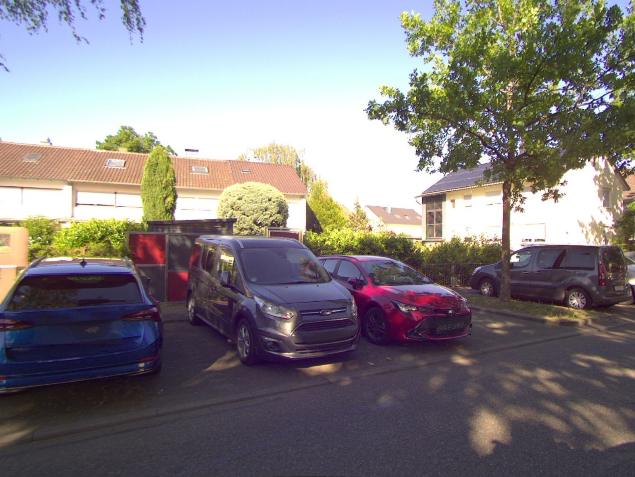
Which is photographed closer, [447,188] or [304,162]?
[447,188]

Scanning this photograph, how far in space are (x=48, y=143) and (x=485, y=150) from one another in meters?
28.8

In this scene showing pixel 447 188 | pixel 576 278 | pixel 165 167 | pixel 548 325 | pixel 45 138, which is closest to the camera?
pixel 548 325

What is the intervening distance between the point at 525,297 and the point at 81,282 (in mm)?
10865

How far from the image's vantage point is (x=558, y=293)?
11.2 meters

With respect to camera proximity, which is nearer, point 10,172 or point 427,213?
point 10,172

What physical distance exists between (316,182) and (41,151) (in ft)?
67.9

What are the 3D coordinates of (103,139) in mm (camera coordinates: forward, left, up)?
(44622, 24462, 10850)

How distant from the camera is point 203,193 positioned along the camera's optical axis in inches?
1053

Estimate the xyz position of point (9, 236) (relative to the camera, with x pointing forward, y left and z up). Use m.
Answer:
(8.59, 6.80, 0.05)

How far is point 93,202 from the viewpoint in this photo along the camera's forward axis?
2454 centimetres

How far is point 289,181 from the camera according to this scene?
29.4m

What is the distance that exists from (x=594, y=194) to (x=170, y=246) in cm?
3015

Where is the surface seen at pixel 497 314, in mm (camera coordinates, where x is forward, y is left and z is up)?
(9400, -4330, -1754)

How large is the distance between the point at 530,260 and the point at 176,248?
33.7 ft

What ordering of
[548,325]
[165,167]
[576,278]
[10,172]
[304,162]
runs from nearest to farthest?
[548,325], [576,278], [165,167], [10,172], [304,162]

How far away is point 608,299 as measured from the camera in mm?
11107

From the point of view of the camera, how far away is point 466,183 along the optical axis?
31402 millimetres

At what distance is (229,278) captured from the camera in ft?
19.8

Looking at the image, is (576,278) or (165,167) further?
(165,167)

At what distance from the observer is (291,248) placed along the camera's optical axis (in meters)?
6.78

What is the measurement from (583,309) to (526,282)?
7.02ft

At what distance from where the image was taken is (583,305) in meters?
10.4
